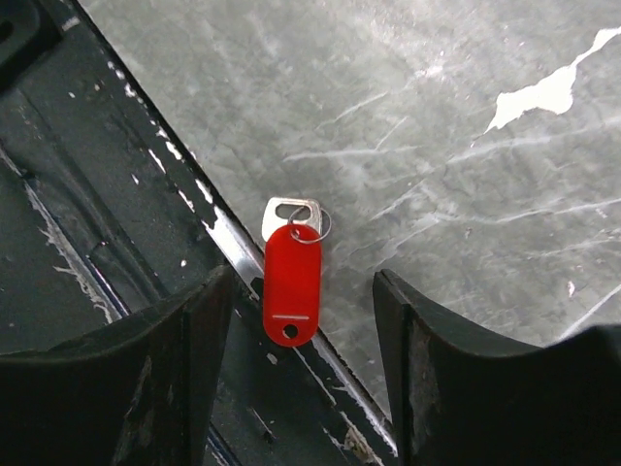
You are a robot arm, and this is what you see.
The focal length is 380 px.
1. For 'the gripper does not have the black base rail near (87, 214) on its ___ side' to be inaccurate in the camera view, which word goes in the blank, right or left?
left
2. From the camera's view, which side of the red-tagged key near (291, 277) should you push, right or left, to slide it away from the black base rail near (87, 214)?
left
